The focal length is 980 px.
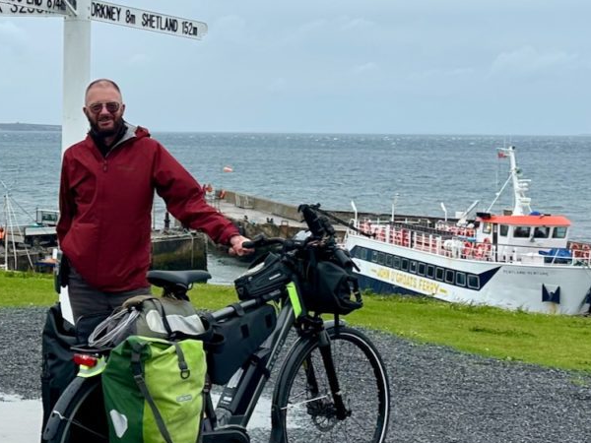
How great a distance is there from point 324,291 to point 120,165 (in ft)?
3.78

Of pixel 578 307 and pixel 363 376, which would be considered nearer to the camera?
pixel 363 376

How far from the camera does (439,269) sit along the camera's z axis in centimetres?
3119

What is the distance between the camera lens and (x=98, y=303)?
4.90 meters

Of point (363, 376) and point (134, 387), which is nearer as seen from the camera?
point (134, 387)

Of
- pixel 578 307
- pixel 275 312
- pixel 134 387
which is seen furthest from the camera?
pixel 578 307

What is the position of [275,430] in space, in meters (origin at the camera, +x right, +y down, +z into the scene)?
(-0.10, 1.00, 4.70)

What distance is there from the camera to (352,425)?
520cm

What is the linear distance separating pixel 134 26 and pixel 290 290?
3287mm

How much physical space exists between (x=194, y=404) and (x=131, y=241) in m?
1.03

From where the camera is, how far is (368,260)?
112ft

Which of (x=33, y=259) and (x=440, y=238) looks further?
(x=33, y=259)

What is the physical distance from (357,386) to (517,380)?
3230 mm

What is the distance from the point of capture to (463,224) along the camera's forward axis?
3538cm

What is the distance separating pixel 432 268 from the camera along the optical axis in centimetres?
3156

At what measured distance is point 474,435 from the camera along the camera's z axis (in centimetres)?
622

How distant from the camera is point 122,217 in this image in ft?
15.5

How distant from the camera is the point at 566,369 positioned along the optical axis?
28.2 feet

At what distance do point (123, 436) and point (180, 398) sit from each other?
0.27 meters

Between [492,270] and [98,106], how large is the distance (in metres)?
25.8

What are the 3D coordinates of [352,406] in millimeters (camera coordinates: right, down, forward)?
(297, 970, 5170)

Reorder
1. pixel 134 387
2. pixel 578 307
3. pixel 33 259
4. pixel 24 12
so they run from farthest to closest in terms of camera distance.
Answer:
pixel 33 259, pixel 578 307, pixel 24 12, pixel 134 387

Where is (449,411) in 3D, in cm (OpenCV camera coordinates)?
(107, 132, 686)
